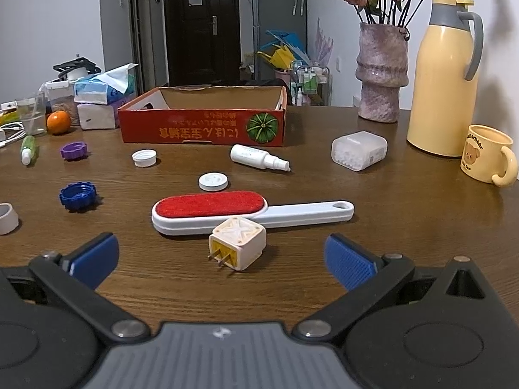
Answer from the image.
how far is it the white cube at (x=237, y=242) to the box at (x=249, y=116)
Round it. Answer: roughly 32 cm
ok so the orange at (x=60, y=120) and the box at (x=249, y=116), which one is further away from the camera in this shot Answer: the orange
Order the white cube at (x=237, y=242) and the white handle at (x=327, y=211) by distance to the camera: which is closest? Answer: the white cube
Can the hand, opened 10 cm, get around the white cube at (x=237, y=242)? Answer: yes
